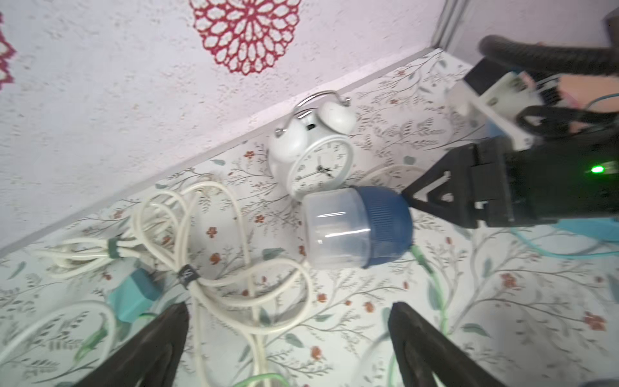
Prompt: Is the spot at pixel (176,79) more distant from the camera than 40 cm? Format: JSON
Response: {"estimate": false}

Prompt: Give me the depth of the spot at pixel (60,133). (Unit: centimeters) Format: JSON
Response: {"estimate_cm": 29.7}

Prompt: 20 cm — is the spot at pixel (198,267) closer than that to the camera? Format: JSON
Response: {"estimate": false}

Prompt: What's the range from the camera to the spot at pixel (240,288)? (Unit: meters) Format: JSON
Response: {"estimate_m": 0.278}

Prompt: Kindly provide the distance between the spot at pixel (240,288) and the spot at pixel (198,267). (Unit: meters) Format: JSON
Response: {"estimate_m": 0.070}

